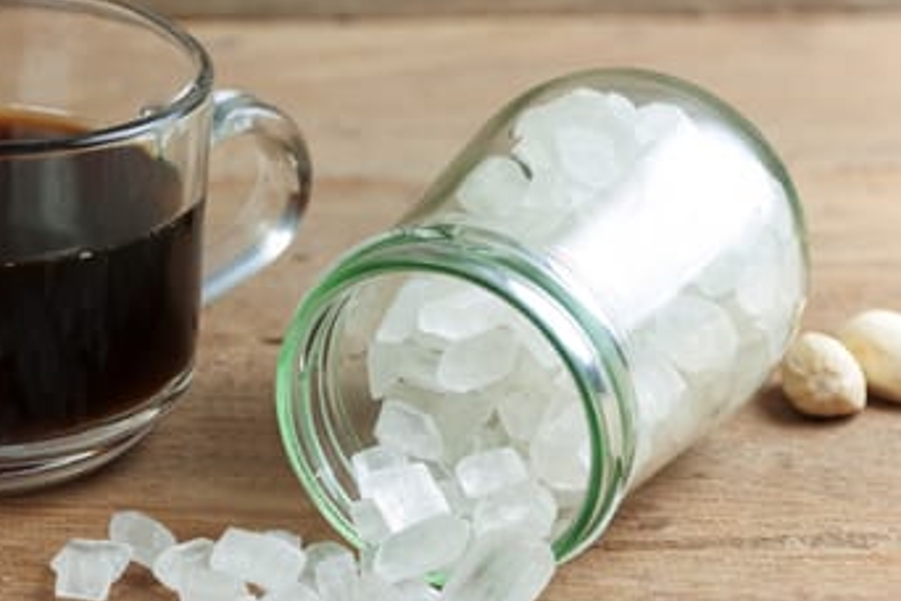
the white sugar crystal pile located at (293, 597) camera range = 0.521m
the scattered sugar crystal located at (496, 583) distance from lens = 0.516m
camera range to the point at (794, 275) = 0.570m
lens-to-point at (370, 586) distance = 0.518m
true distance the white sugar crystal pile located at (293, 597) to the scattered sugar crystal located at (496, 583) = 0.030m
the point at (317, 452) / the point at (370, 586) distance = 0.037m
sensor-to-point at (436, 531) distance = 0.519m
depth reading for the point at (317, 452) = 0.549m
